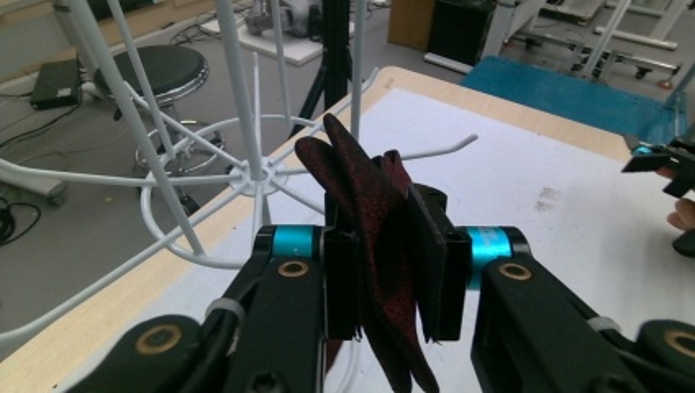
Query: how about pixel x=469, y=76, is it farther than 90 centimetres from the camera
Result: yep
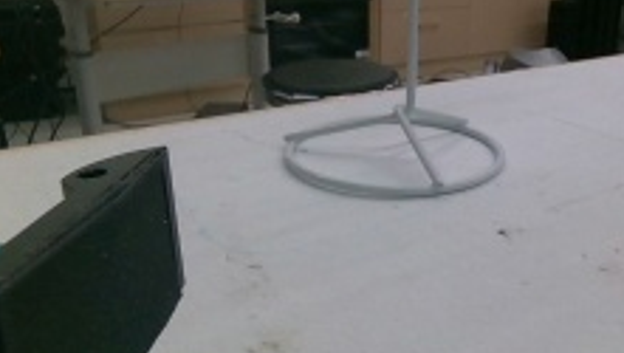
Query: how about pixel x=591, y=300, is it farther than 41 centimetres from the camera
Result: nope
